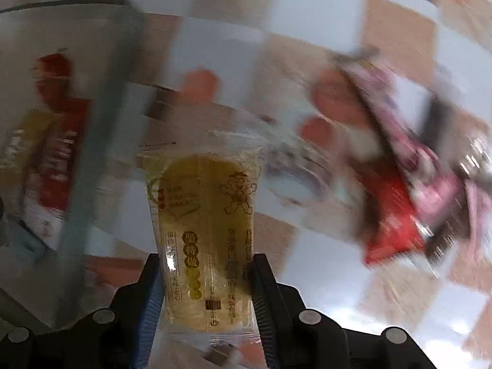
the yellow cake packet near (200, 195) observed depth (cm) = 10.6
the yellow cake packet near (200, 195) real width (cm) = 3.7
